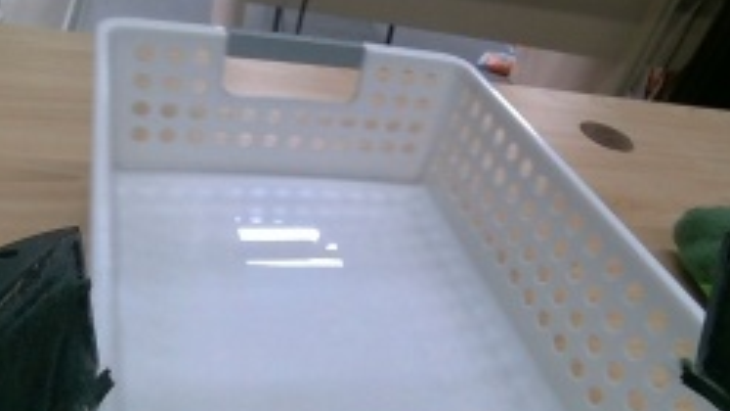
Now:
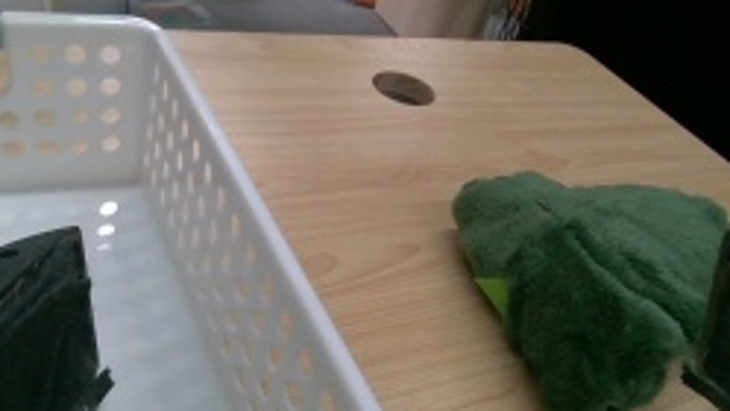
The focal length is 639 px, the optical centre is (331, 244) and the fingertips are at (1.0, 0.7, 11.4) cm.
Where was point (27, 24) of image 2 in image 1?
[381, 53]
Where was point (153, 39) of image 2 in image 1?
[466, 72]
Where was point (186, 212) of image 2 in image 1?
[488, 204]
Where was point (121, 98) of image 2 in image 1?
[428, 114]
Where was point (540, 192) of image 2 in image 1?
out of view
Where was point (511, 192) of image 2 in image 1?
out of view
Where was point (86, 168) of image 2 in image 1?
[387, 166]
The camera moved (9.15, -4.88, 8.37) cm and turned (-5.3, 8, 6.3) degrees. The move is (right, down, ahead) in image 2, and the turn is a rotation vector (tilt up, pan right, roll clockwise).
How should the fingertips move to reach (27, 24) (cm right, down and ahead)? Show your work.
In image 1: (381, 53)
Lens distortion: small
With the camera's turn undone = (381, 53) rotated by (5.3, -8, -6.3) degrees = (267, -13)
Parallax in x = 267 - 27 = 240 px
Pixels from centre = 267 - 331 = -64 px
Depth = (focal length × move right - pixels from centre × move ahead) / parallax = (639 × 9.15 - (-64) × 8.37) / 240 = (5846.85 - (-535.68)) / 240 = 6382.53 / 240 = 26.6 cm
Right of the camera ≈ -12.8 cm
Down from the camera ≈ -9.2 cm
From the fingertips = (right, down, depth) - fingertips = (-12.8, -9.2, 26.6) - (1.0, 0.7, 11.4) = (-13.8, -9.9, 15.2) cm
Would the fingertips close on that exact spot? no
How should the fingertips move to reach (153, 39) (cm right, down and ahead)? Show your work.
In image 1: (466, 72)
Lens distortion: small
With the camera's turn undone = (466, 72) rotated by (5.3, -8, -6.3) degrees = (355, 1)
Parallax in x = 355 - 153 = 202 px
Pixels from centre = 355 - 331 = 24 px
Depth = (focal length × move right - pixels from centre × move ahead) / parallax = (639 × 9.15 - 24 × 8.37) / 202 = (5846.85 - 200.88) / 202 = 5645.97 / 202 = 28.0 cm
Right of the camera = (x - centre x) × depth / focal length = (153 - 331) × 28.0 / 639 = -7.8 cm
Down from the camera = (y - centre y) × depth / focal length = (39 - 244) × 28.0 / 639 = -9.0 cm
From the fingertips = (right, down, depth) - fingertips = (-7.8, -9.0, 28.0) - (1.0, 0.7, 11.4) = (-8.8, -9.7, 16.6) cm
Would the fingertips close on that exact spot? no
